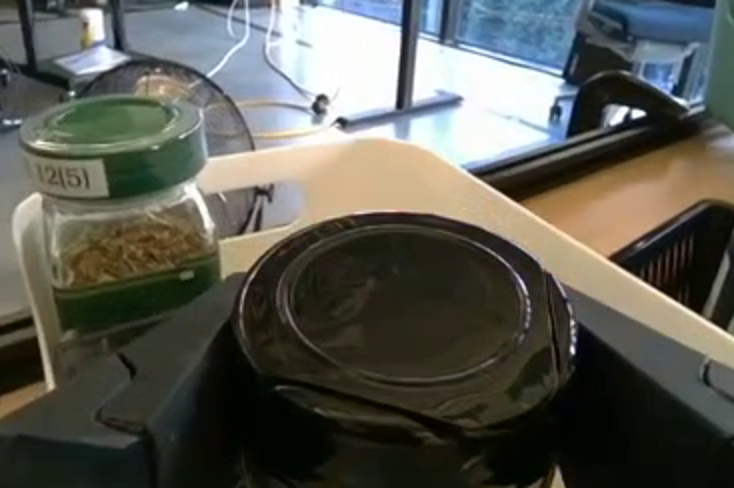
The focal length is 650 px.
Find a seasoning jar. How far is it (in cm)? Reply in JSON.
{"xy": [115, 147], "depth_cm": 15.0}
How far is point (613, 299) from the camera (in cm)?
16.5
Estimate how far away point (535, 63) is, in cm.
383.4
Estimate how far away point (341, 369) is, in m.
0.078
